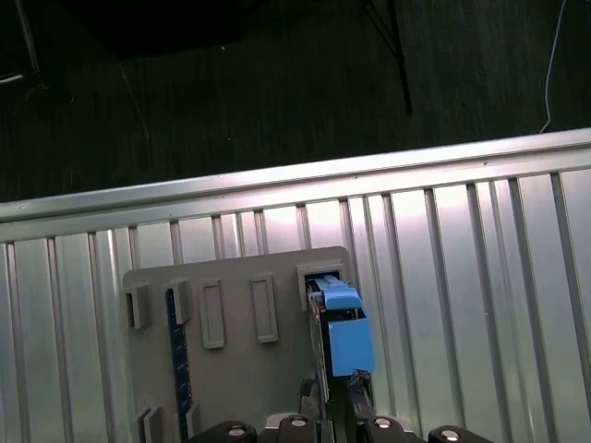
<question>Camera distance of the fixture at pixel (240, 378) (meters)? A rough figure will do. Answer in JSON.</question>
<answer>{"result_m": 0.32}</answer>
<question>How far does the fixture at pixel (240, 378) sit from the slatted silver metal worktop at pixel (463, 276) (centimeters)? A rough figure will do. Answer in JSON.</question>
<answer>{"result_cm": 22}</answer>
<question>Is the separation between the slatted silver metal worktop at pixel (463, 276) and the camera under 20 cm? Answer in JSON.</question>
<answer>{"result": false}</answer>
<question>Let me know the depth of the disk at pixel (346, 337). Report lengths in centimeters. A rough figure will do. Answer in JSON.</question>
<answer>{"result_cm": 18}</answer>
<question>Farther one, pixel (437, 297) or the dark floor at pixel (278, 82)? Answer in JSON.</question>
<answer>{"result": "dark floor at pixel (278, 82)"}</answer>
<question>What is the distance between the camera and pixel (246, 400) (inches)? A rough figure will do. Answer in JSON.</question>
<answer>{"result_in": 13}</answer>
